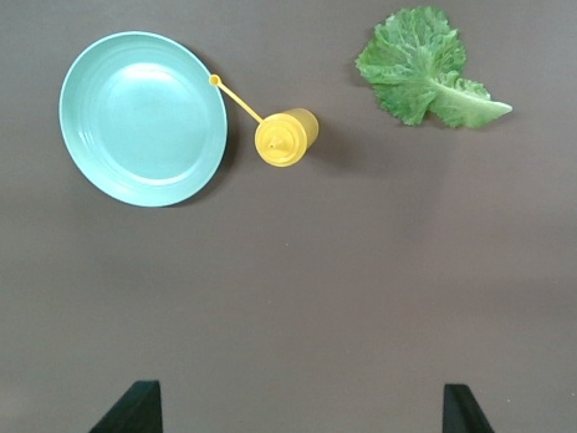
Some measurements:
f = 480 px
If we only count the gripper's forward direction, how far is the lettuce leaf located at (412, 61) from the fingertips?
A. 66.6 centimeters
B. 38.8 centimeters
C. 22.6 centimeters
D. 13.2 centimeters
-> B. 38.8 centimeters
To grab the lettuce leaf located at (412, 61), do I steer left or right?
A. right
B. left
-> A. right
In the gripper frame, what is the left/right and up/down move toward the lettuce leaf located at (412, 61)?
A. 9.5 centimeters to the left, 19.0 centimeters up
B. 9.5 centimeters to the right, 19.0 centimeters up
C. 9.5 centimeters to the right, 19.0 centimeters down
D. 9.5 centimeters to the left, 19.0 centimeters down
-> B. 9.5 centimeters to the right, 19.0 centimeters up
